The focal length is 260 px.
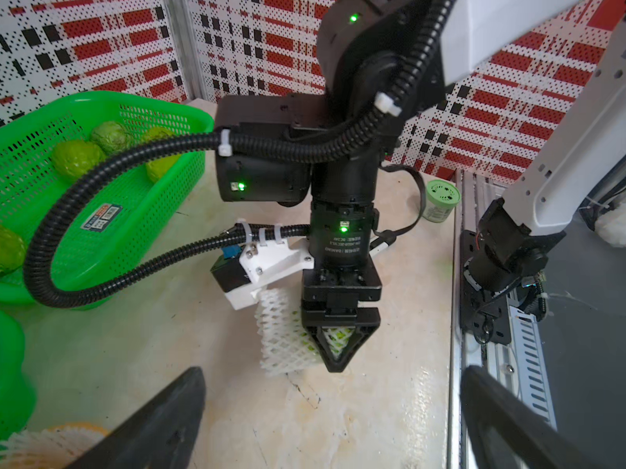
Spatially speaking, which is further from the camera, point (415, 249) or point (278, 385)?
point (415, 249)

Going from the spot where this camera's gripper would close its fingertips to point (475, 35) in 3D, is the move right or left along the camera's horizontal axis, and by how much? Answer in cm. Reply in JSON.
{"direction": "right", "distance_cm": 7.6}

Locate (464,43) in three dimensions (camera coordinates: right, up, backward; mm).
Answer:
(79, 92, -130)

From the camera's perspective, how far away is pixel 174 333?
1.141 feet

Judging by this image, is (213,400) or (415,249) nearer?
(213,400)

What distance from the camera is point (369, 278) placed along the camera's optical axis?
0.213 m

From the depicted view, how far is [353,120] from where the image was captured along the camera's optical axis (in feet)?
0.507

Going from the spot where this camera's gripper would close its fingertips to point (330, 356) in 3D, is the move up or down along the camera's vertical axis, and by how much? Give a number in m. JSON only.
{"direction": "down", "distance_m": 0.053}

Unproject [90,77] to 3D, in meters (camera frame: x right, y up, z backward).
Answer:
(-0.438, 0.291, -0.554)

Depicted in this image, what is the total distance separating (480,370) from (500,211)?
0.322m

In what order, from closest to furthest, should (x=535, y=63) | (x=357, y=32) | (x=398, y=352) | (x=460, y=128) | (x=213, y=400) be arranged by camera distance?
(x=357, y=32) → (x=213, y=400) → (x=398, y=352) → (x=535, y=63) → (x=460, y=128)

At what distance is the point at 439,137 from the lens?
606mm

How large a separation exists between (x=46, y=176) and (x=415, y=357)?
62.8cm

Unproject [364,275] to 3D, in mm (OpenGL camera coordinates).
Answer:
(43, -31, -214)

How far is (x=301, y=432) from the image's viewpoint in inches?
11.44

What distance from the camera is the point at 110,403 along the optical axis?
30.0cm

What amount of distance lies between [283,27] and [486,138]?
508 millimetres

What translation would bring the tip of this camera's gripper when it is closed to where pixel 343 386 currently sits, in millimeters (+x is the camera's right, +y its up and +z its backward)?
(31, -124, -225)

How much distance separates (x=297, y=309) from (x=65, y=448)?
0.187 metres

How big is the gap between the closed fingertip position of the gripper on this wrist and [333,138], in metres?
0.123

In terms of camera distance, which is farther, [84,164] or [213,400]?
[84,164]

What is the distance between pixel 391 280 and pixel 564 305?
29.3 centimetres

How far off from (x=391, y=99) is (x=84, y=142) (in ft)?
1.760

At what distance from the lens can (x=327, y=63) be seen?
0.508 ft

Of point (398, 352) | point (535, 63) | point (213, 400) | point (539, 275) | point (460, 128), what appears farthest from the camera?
point (460, 128)

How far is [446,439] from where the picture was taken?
0.956ft

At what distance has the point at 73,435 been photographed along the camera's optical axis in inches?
8.20
